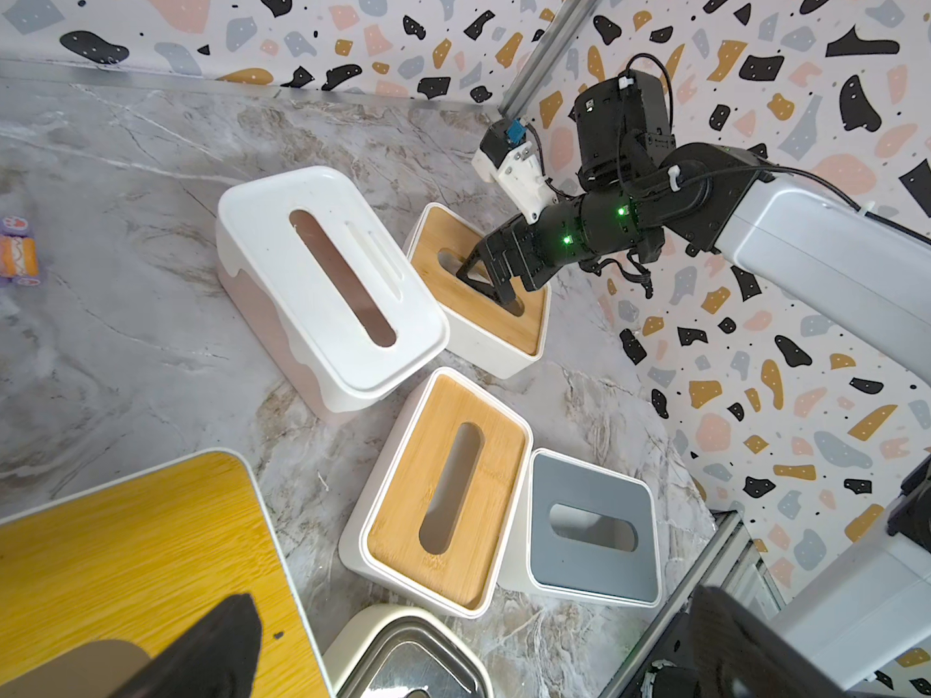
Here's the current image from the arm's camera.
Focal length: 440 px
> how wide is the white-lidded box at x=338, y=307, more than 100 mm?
Yes
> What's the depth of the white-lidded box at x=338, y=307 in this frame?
35.3 cm
